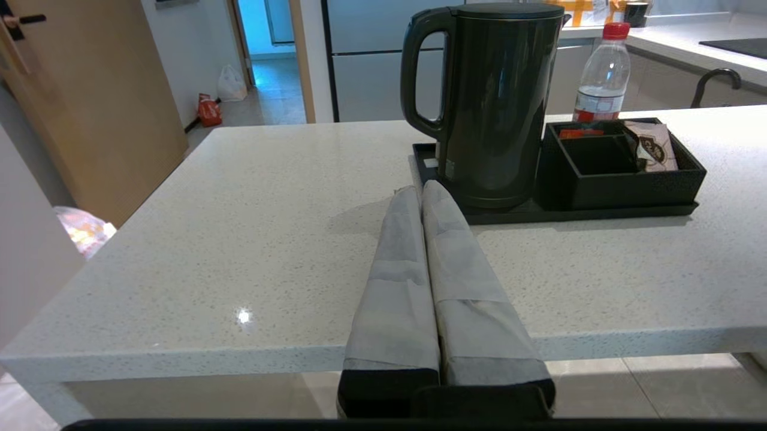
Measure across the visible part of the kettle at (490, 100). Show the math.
Actual span ≈ 18.7 cm
Edges: (400, 84), (545, 111)
Apparent span = √((545 − 400)² + (111 − 84)²) = 147 px
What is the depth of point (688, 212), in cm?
52.9
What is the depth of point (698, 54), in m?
1.403
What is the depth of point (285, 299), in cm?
42.1
